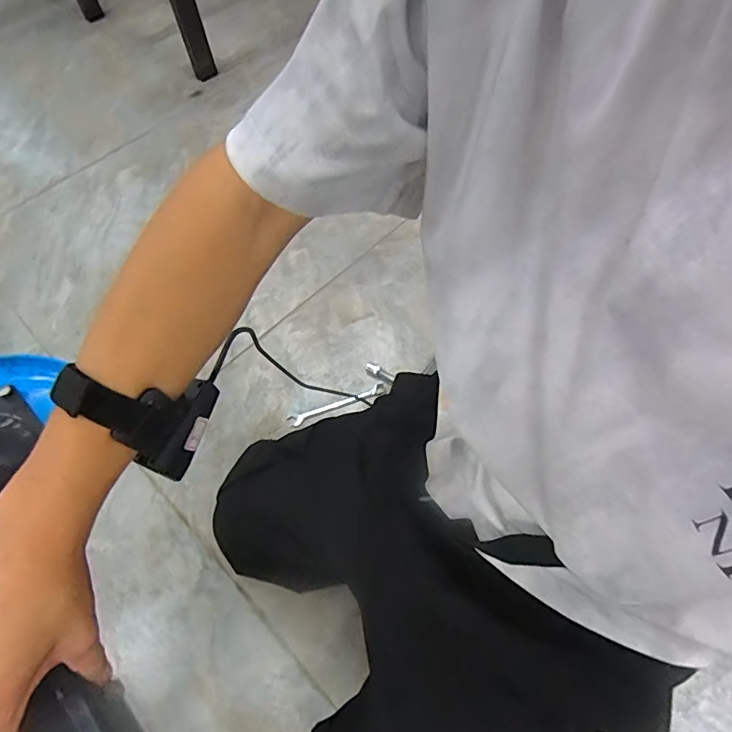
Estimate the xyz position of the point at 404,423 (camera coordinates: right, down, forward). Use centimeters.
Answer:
(4.2, 6.3, 53.0)

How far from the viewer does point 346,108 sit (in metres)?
0.234

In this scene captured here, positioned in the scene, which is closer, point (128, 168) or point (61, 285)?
point (61, 285)

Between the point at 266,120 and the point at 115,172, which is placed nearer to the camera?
the point at 266,120

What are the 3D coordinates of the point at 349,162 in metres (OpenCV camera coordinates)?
(-0.008, -0.104, 0.247)

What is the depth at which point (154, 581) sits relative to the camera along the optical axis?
73.1 cm

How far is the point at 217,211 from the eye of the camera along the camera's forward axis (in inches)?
10.23

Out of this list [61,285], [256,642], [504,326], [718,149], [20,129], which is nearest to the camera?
[718,149]

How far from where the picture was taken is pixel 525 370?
12.67 inches

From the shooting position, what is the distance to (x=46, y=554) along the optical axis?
0.877 feet

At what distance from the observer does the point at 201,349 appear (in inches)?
11.44

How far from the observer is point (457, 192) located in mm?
265

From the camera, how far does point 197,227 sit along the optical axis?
0.842 feet

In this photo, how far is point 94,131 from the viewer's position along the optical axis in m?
1.358

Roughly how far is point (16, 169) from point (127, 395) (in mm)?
1451

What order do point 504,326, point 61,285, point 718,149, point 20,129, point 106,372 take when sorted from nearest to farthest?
point 718,149
point 106,372
point 504,326
point 61,285
point 20,129

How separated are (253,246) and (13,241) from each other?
1170mm

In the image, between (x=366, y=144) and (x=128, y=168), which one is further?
(x=128, y=168)

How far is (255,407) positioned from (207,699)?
1.412 feet

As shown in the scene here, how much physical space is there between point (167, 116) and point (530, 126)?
1.476 metres

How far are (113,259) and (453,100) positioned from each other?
3.659 feet

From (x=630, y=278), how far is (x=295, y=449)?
0.459 metres

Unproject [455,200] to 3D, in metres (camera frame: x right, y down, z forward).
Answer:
(0.050, -0.091, 0.267)
